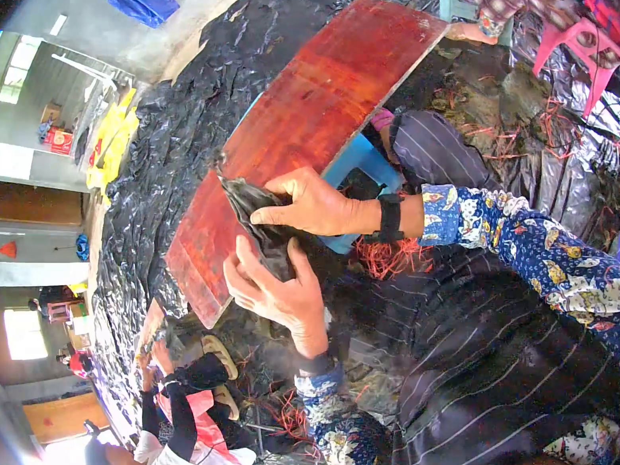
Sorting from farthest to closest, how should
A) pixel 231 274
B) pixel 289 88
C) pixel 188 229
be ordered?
pixel 188 229
pixel 289 88
pixel 231 274

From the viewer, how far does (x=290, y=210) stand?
0.905 ft

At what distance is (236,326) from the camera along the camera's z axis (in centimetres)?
104.5

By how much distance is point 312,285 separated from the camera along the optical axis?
1.023 feet

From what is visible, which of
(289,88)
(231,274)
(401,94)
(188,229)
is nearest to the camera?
(231,274)

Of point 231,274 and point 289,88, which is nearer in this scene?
point 231,274

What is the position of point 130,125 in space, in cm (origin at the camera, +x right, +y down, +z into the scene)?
(-152.4, -87.8, 150.2)

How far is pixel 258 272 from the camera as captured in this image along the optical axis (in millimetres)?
277

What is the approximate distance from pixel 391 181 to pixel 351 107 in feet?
1.115

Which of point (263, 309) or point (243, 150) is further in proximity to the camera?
point (243, 150)

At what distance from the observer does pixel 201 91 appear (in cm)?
122.9

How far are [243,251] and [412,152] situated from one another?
33.7 cm

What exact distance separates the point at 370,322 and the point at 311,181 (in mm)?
311

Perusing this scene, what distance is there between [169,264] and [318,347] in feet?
1.691

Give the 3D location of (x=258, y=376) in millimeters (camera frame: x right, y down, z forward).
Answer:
(-257, 695, 1021)

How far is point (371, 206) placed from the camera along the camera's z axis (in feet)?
0.872

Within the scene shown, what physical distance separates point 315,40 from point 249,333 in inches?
44.02

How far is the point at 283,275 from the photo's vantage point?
0.317 m

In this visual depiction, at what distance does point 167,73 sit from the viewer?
142.3 cm

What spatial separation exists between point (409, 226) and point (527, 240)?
0.139 metres

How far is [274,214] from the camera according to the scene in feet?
0.918

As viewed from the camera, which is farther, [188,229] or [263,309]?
[188,229]

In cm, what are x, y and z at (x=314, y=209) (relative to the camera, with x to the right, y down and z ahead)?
(0.5, -2.5, 27.1)
